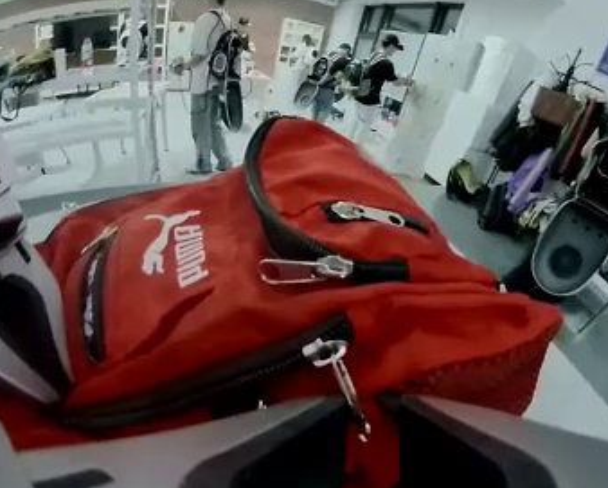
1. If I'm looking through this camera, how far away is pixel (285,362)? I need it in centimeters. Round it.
12 centimeters.
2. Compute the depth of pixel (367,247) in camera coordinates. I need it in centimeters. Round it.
15 centimeters.
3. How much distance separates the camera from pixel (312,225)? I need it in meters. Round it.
0.16 meters.
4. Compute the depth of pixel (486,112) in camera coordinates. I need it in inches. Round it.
81 inches.
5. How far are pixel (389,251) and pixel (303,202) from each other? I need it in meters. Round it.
0.07 meters.
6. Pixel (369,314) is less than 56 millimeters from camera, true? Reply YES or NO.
NO.
